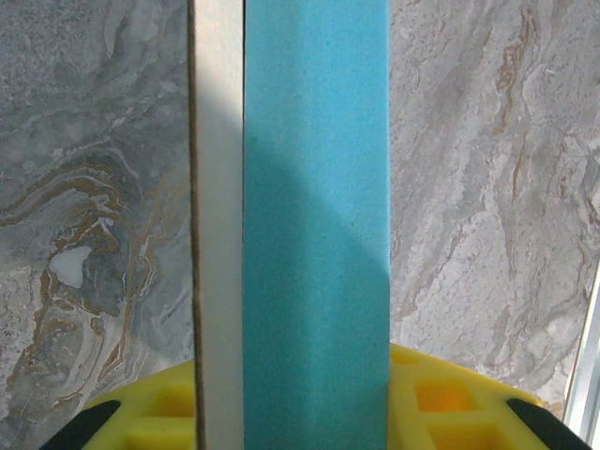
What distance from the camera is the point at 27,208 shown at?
18.3 cm

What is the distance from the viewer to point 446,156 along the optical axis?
0.688ft

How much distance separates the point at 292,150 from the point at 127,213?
6.09 inches

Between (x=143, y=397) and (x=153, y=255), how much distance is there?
13.6cm

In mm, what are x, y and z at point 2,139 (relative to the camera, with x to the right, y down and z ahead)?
(-151, -43, 182)

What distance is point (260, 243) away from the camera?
0.06m

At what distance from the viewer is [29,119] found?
0.601 ft

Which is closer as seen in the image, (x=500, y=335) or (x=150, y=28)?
(x=150, y=28)

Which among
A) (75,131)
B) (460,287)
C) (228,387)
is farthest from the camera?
(460,287)

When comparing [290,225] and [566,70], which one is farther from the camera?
[566,70]

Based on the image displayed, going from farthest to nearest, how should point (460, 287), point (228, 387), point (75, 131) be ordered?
point (460, 287)
point (75, 131)
point (228, 387)

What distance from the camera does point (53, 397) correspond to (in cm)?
18.5

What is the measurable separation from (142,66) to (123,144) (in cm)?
4.2

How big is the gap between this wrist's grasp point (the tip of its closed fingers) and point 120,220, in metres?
0.14

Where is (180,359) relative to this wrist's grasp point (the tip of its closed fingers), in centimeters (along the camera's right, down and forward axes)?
(-6.7, 3.5, 10.0)

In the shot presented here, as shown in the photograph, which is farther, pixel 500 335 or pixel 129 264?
pixel 500 335

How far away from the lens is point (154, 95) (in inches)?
7.50

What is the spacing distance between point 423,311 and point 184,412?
164mm

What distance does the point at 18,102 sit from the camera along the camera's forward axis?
18.3cm

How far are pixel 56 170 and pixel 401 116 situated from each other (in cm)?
18.5

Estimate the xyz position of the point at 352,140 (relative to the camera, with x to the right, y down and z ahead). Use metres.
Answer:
(0.009, -0.015, 0.066)

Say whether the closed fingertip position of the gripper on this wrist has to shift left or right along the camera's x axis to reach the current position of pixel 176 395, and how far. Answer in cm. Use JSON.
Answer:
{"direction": "left", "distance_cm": 2.6}

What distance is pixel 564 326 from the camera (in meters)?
0.22

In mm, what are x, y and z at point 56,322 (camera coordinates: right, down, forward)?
(-126, 49, 185)

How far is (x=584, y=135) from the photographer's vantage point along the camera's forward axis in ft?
0.72

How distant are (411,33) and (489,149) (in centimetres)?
8.0

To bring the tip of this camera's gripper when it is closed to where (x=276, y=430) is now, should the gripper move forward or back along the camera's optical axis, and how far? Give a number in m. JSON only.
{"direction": "back", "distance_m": 0.030}
